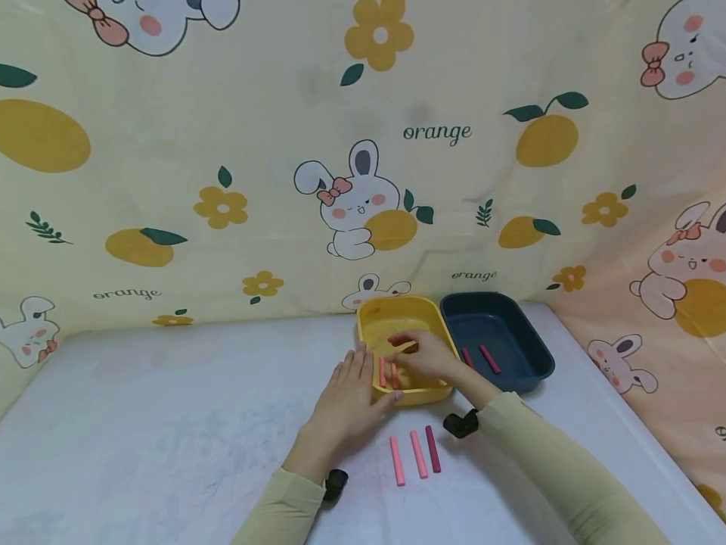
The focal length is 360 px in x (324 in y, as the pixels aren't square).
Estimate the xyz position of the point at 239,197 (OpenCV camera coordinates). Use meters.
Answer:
(-0.169, -0.115, 0.519)

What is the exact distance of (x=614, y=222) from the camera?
586mm

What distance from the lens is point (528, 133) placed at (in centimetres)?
48.3

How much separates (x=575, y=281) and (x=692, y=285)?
0.769 ft

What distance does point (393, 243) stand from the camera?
2.022 feet

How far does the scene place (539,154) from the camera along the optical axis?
508mm

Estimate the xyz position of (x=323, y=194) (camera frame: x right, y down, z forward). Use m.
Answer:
(-0.056, -0.125, 0.528)

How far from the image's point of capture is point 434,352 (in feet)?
1.76

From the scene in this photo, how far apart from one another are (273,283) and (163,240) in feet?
0.62

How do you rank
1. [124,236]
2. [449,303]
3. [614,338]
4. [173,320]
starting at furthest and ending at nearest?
[449,303] → [173,320] → [614,338] → [124,236]

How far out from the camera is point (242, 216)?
1.785 ft

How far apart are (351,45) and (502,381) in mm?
602

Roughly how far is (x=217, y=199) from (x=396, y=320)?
16.36 inches

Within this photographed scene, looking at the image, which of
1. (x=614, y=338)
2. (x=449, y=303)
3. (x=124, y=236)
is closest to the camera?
(x=124, y=236)

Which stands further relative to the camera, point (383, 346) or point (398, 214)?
point (383, 346)

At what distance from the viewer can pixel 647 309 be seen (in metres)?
0.56

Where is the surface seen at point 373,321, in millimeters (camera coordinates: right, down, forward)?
(22, 111, 736)

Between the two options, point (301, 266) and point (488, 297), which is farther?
point (488, 297)

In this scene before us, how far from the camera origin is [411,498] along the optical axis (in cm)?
48.1

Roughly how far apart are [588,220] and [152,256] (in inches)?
28.30

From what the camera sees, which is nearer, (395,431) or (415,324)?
(395,431)

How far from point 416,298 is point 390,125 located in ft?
1.32

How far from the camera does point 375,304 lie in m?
0.73
